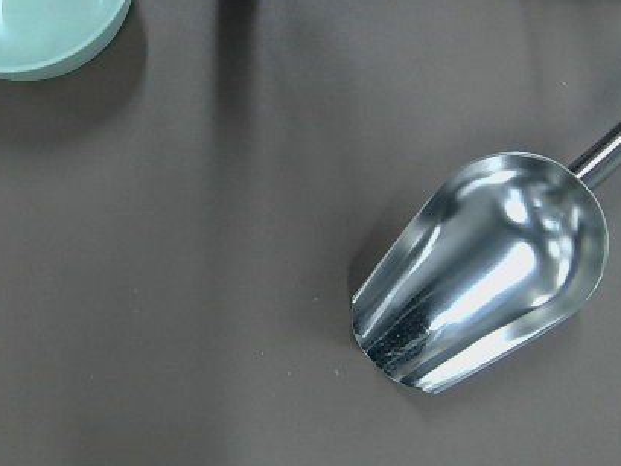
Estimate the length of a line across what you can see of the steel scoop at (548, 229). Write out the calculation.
Actual size ≈ 9.1 cm
Endpoints: (503, 152), (589, 298)
Apparent size = sqrt((589 - 503)^2 + (298 - 152)^2) = 169 px
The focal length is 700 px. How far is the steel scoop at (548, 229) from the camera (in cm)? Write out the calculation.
Distance from the camera = focal length * actual size / apparent size = 700 * 9.1 / 169 = 37.7 cm
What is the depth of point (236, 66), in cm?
44.1
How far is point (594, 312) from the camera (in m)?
0.414
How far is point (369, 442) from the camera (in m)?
0.401
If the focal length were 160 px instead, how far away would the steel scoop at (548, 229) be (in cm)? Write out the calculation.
Distance from the camera = focal length * actual size / apparent size = 160 * 9.1 / 169 = 8.6 cm
